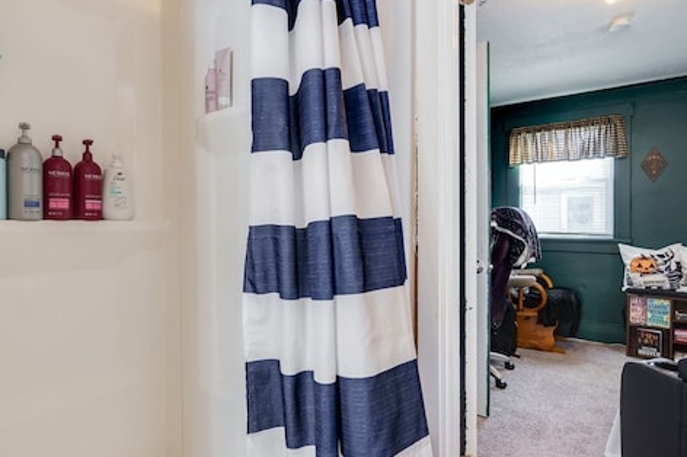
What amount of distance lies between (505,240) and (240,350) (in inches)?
97.6

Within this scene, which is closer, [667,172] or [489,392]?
[489,392]

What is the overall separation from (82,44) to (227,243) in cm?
82

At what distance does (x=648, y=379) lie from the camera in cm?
190

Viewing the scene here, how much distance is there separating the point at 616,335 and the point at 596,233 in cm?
101

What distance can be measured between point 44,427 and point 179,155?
97 cm

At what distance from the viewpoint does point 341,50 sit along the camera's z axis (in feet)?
3.43

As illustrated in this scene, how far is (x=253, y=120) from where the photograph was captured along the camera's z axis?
3.36 ft

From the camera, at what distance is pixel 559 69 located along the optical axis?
12.9ft

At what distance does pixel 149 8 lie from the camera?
1.51 meters

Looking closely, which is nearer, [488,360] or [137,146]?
[137,146]

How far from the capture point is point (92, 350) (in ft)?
4.39

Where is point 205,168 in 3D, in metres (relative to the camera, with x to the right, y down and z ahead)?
(-0.47, -0.21, 1.41)

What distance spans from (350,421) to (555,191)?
4640mm

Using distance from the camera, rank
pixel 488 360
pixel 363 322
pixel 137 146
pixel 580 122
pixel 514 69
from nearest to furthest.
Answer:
pixel 363 322
pixel 137 146
pixel 488 360
pixel 514 69
pixel 580 122

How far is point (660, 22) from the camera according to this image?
3.06 metres

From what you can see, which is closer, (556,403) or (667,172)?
(556,403)

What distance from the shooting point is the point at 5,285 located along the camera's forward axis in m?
1.14

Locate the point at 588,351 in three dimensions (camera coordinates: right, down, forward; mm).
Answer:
(2230, 1128, 4174)

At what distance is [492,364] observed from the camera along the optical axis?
3.65 meters

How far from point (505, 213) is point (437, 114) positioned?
2421 mm

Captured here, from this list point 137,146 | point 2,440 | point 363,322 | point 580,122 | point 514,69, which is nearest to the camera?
point 363,322

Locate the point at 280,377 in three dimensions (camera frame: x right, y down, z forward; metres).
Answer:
(-0.16, 0.38, 1.07)
